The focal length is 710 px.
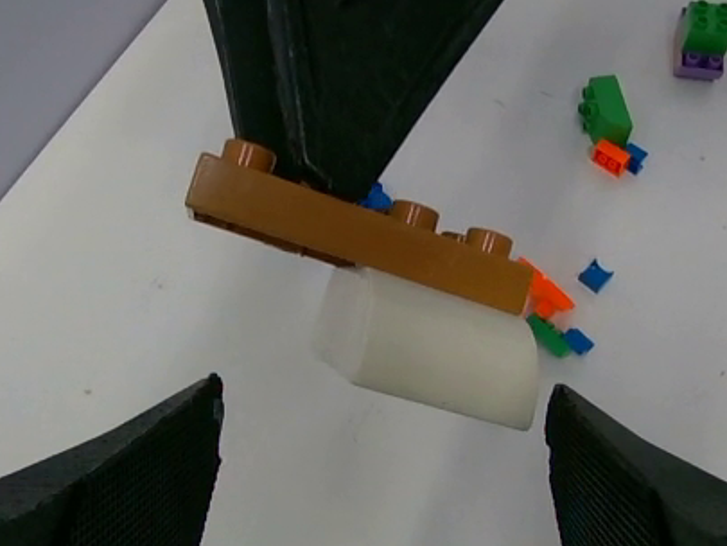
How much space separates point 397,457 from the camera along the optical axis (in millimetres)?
407

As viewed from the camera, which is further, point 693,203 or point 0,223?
point 0,223

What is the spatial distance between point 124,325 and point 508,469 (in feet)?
0.853

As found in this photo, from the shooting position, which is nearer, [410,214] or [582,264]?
[410,214]

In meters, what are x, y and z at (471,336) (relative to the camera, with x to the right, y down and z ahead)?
(0.018, 0.011, 0.115)

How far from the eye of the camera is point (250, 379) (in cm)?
43.9

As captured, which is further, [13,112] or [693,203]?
[13,112]

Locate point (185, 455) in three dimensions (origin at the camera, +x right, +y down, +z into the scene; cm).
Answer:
(-3.2, 3.3, 12.7)

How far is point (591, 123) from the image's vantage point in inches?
19.42

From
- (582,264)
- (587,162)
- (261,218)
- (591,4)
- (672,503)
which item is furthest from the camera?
(591,4)

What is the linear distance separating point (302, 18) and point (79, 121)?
0.473m

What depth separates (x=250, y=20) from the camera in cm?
14.1

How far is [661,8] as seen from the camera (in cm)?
56.2

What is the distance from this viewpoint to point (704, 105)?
51.2 cm

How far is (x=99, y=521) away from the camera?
94mm

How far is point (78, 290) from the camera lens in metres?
0.481

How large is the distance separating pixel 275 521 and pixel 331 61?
0.322m

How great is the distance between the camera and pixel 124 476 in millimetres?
102

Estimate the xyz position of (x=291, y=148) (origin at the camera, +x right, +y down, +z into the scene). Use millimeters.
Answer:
(-13, -22, 128)

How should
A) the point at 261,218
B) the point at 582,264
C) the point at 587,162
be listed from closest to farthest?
the point at 261,218 → the point at 582,264 → the point at 587,162

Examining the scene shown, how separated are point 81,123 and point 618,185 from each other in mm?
400

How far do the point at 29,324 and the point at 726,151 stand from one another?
0.493 m

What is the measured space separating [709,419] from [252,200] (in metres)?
0.373
